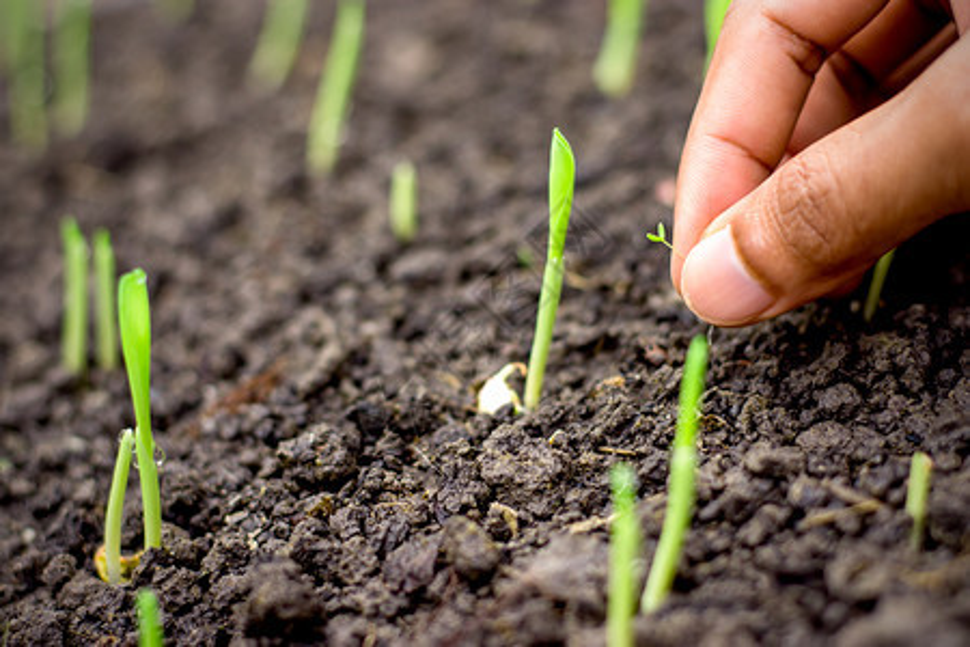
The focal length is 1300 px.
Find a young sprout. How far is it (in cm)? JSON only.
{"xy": [552, 262], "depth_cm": 20.8}
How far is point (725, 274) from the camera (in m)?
0.189
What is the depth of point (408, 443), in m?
0.220
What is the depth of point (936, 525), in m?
0.169
